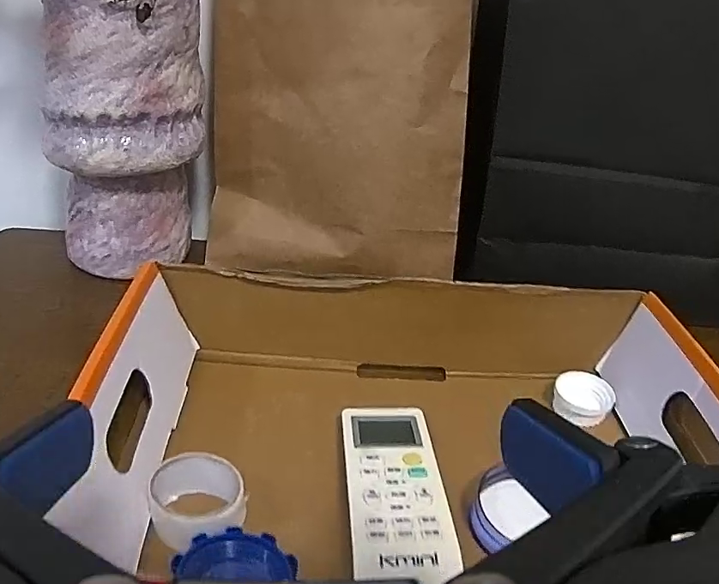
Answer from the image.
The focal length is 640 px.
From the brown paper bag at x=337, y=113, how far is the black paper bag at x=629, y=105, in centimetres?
about 22.7 cm
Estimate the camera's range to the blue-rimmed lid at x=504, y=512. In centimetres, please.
about 30.6 cm
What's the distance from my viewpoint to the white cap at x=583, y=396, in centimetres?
about 39.0 cm
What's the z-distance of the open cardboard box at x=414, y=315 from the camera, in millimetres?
about 406 mm
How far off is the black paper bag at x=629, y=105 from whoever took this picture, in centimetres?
about 44.0 cm
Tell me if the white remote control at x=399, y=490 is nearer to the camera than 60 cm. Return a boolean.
true
